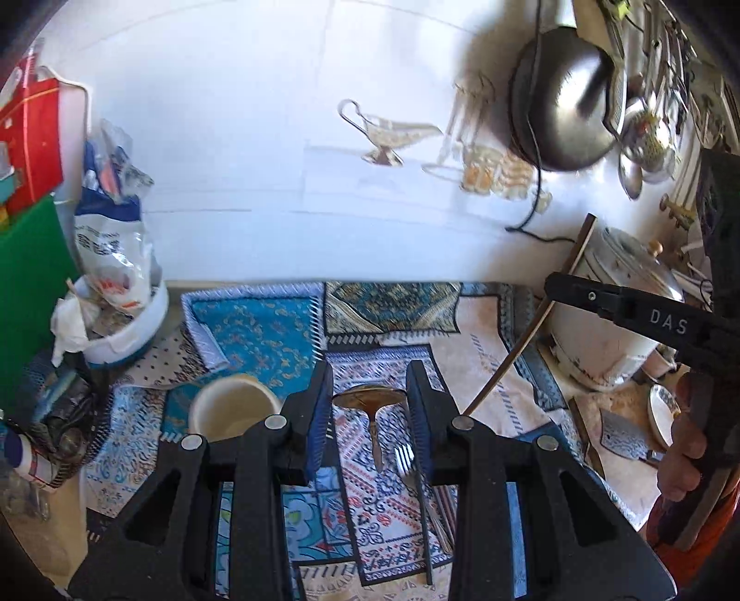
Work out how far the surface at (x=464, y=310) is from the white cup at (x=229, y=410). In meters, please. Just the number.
0.431

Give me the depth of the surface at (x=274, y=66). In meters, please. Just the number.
0.229

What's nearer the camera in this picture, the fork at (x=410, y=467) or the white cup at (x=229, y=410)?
white cup

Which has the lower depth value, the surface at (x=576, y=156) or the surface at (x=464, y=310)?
surface at (x=576, y=156)

